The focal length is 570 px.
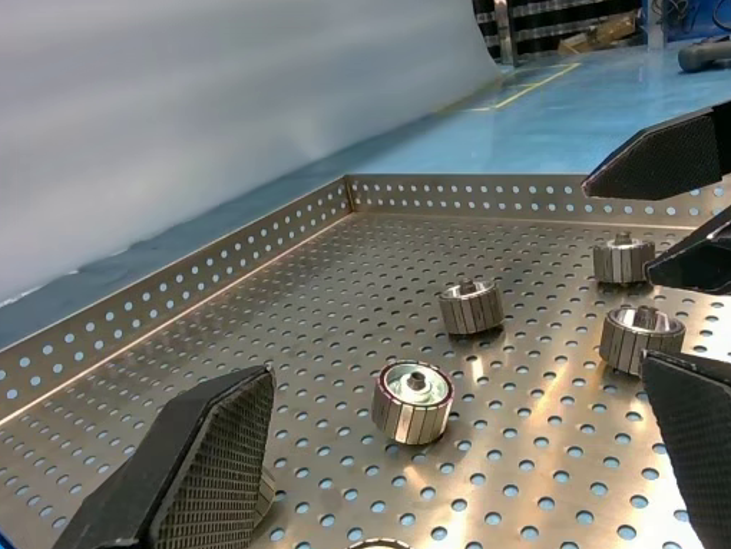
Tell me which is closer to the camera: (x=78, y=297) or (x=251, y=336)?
(x=251, y=336)

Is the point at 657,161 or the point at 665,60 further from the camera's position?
the point at 665,60

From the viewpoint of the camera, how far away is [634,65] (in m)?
1.081

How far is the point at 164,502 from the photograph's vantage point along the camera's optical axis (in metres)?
0.065

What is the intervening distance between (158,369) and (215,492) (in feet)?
1.152

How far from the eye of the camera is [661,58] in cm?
107.7

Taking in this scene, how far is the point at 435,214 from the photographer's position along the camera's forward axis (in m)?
0.563

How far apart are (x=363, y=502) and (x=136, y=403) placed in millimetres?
189

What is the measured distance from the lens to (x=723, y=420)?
0.075 metres

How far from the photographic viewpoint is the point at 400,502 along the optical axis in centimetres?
24.0

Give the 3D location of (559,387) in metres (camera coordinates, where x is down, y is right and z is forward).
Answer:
(0.058, 0.100, 0.282)

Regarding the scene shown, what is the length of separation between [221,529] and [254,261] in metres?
0.476

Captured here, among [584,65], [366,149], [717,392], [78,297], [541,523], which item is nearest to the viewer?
[717,392]

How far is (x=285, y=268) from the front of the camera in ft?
1.733

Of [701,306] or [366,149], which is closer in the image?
[701,306]

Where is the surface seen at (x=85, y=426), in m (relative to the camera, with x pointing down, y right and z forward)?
(0.095, -0.173, 0.357)

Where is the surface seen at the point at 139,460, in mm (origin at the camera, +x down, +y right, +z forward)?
(23, -28, 71)

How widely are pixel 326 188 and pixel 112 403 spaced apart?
31.5 centimetres

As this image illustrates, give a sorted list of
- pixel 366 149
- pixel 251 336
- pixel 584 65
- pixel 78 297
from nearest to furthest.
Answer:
pixel 251 336, pixel 78 297, pixel 366 149, pixel 584 65

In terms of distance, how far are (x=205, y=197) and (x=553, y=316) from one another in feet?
2.102

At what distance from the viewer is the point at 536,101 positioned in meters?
0.968

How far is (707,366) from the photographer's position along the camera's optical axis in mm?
83

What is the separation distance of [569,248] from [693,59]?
25.89 inches
